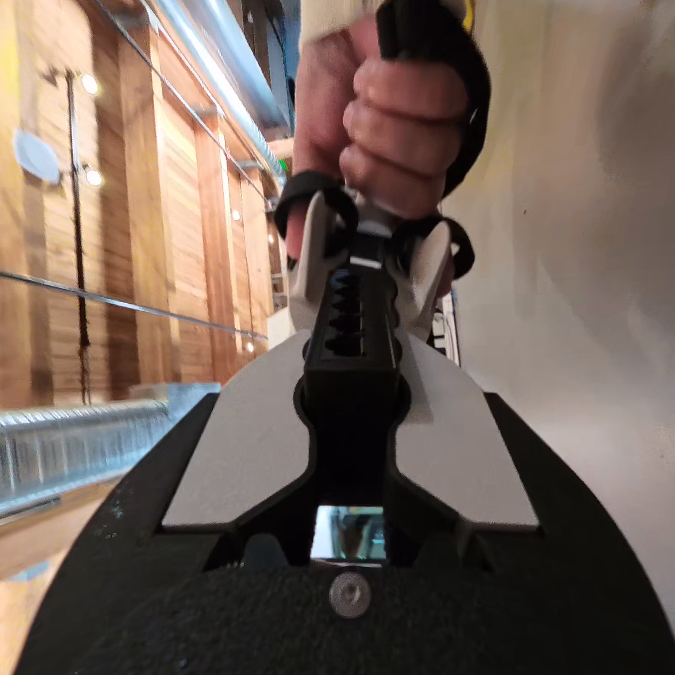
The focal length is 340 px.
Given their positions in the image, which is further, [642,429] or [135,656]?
[642,429]

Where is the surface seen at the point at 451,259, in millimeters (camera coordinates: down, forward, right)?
(-41, 182, 62)

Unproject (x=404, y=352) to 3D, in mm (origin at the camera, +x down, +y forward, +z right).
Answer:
(5, 110, 22)

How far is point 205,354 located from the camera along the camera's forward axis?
15.163ft

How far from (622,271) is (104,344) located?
3.772m

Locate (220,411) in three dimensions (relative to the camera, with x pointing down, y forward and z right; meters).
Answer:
(0.020, 0.088, -0.030)

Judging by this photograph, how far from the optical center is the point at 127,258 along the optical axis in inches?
142.55

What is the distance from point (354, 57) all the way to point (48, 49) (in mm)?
4422

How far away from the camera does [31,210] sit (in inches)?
94.11

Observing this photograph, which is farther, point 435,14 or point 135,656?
point 435,14

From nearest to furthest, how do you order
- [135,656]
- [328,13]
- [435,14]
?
[135,656] < [435,14] < [328,13]

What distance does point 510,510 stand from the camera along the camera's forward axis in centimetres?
6.0

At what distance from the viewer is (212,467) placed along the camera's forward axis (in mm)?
73

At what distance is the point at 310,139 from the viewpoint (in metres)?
0.198

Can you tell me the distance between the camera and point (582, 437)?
16.3cm

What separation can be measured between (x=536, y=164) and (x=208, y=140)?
230.55 inches

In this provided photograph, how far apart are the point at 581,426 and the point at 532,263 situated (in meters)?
0.104

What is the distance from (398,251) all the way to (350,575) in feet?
0.584

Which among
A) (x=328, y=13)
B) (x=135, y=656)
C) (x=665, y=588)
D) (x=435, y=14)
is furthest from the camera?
(x=328, y=13)

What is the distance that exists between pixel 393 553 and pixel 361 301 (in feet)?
0.354

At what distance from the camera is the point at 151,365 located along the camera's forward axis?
3.470m

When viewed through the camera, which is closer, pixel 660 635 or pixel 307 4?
pixel 660 635

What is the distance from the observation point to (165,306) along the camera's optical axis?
3527 mm
